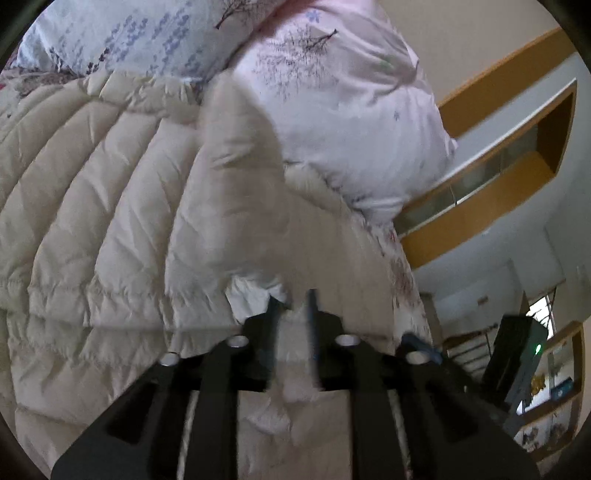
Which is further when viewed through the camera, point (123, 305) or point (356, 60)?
point (356, 60)

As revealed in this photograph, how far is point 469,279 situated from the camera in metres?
1.926

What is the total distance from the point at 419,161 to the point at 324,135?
0.232 m

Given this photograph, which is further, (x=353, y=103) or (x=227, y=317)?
(x=353, y=103)

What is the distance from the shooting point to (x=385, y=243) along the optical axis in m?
0.584

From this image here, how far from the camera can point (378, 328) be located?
27.5cm

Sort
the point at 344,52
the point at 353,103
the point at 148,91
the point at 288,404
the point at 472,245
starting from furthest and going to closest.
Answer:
the point at 472,245, the point at 353,103, the point at 344,52, the point at 148,91, the point at 288,404

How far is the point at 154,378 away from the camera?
0.054 meters

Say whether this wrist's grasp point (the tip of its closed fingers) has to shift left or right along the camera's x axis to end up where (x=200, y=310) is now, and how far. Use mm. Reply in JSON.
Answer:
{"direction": "left", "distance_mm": 63}

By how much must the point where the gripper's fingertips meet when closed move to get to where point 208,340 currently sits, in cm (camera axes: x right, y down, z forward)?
(-5.7, 3.3, 0.2)

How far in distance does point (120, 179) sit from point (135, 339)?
10.2 centimetres

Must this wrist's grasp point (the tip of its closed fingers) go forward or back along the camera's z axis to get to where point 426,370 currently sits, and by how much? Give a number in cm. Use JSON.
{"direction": "back", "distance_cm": 7.4}

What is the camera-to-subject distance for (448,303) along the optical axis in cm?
238.0

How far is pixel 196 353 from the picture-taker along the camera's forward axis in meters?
0.121

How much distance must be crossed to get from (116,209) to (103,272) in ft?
0.134

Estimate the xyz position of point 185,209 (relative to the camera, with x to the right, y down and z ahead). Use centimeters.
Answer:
(-7.1, -1.9, 13.6)

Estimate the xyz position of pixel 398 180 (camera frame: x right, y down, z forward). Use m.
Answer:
(0.211, -0.120, 0.418)

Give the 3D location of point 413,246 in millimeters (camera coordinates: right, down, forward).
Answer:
(975, 65, 1672)

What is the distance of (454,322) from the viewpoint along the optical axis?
231.8 centimetres

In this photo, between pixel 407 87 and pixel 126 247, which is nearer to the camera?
pixel 126 247

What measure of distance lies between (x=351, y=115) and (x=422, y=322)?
0.546 meters

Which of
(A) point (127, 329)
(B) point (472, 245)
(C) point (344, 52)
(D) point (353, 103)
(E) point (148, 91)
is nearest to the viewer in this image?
(A) point (127, 329)

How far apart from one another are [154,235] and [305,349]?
6.04 inches

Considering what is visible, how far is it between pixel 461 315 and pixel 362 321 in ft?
9.969

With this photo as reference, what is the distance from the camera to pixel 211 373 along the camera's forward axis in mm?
60

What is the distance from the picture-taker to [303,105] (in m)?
0.279

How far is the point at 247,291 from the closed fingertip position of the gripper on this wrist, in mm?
40
